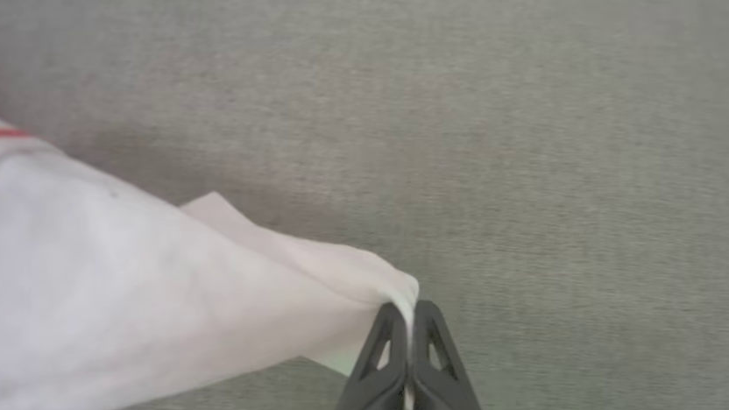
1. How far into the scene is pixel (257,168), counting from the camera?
about 18.2 centimeters
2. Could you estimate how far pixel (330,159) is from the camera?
about 18.5 centimeters
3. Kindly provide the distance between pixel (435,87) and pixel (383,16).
about 4.6 centimeters
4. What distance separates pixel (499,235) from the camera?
about 17.6 centimeters
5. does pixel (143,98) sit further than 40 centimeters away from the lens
nope
